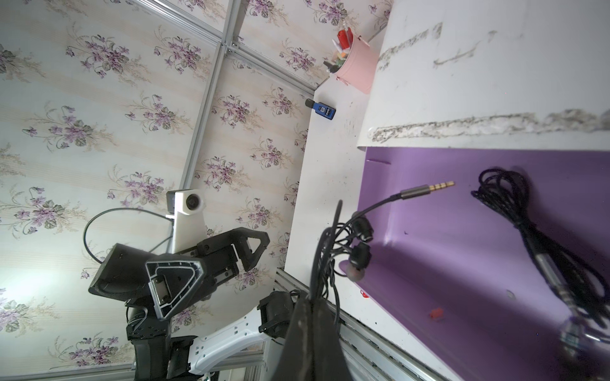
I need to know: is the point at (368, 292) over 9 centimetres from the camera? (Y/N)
Y

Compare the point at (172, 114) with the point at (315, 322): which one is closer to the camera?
the point at (315, 322)

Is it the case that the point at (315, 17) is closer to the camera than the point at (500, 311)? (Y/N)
N

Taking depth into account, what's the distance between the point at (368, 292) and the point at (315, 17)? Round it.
74 centimetres

